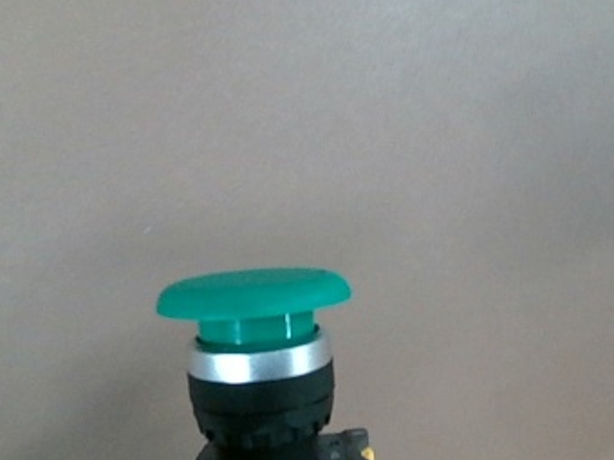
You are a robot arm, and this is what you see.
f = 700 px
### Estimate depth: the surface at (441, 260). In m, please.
0.33

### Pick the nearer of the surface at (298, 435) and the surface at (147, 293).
surface at (298, 435)

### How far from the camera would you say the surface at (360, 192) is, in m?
0.33

